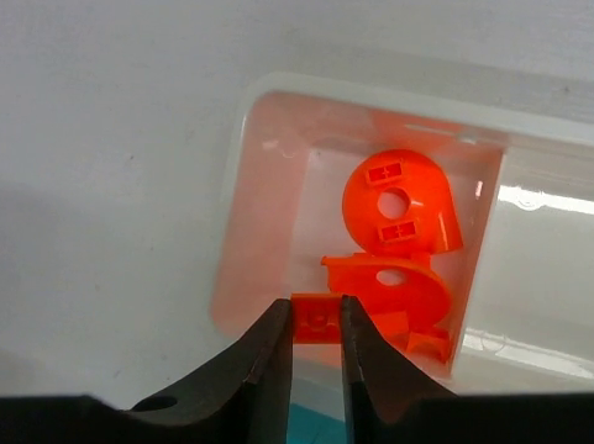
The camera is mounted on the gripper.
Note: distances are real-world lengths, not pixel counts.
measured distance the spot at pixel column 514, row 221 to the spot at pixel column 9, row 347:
26.5 centimetres.
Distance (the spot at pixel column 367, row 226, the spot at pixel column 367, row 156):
3.3 centimetres.
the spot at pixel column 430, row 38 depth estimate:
21.1 centimetres.
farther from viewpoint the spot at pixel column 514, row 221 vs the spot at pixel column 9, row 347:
The spot at pixel column 9, row 347.
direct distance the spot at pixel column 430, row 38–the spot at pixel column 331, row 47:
4.4 centimetres.
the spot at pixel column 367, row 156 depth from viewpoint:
21.3 centimetres.
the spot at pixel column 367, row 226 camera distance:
20.1 centimetres.
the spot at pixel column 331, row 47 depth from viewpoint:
22.3 centimetres.
